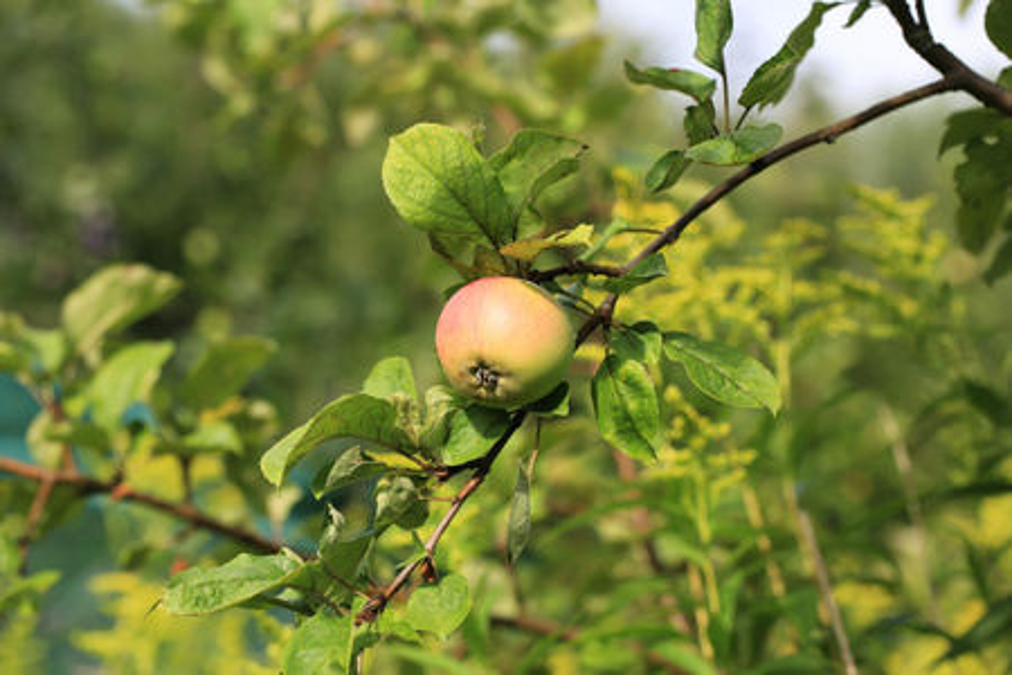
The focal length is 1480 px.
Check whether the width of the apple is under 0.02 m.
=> No
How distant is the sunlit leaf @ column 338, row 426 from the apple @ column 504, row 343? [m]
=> 0.080 m
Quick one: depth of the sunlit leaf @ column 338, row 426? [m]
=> 0.635 m
